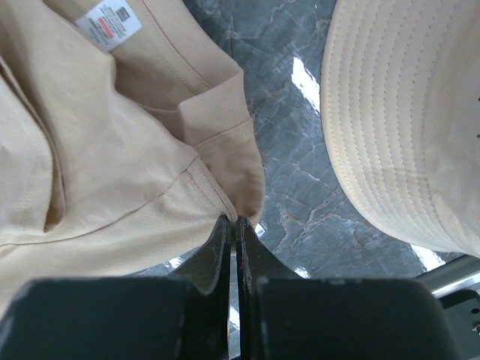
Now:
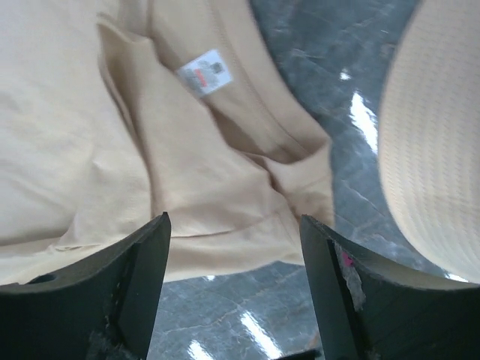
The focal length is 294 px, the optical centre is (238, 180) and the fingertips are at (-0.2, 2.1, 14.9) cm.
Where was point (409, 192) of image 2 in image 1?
[359, 169]
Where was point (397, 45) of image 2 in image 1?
[331, 18]
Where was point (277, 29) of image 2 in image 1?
[208, 11]
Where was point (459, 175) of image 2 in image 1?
[400, 145]
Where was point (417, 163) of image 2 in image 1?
[362, 138]
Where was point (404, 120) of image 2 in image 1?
[345, 96]
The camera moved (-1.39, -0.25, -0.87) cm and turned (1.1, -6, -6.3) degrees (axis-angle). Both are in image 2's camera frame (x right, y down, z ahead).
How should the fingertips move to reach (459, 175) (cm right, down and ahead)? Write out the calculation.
Same point in image 1: (400, 145)
Lens distortion: small
Corrected for the turn = (400, 145) rotated by (-1.1, 6, 6.3) degrees = (445, 169)
Shift in x = 445 - 459 = -14 px
Pixels from centre = 445 - 238 = 207 px
Depth = (focal length * move right - pixels from centre * move ahead) / shift = (294 * (-1.39) - 207 * (-0.87)) / (-14) = (-408.66 - (-180.09)) / (-14) = -228.57 / (-14) = 16.3 cm
Right of the camera ≈ 12.4 cm
Down from the camera ≈ -0.3 cm
Offset = (right, down, depth) - fingertips = (12.4, -0.3, 16.3) - (-0.2, 2.1, 14.9) = (12.6, -2.4, 1.4) cm
Between the fingers? no
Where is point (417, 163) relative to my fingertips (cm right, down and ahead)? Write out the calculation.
Same point in image 1: (362, 138)
Lens distortion: small, but there's too little parallax to triangulate reliably
Depth ≈ 18.4 cm
Right of the camera = (x - centre x) * depth / focal length = (417 - 238) * 18.4 / 294 = 11.2 cm
Down from the camera = (y - centre y) * depth / focal length = (163 - 180) * 18.4 / 294 = -1.1 cm
Offset = (right, down, depth) - fingertips = (11.2, -1.1, 18.4) - (-0.2, 2.1, 14.9) = (11.4, -3.2, 3.5) cm
Between the fingers? no
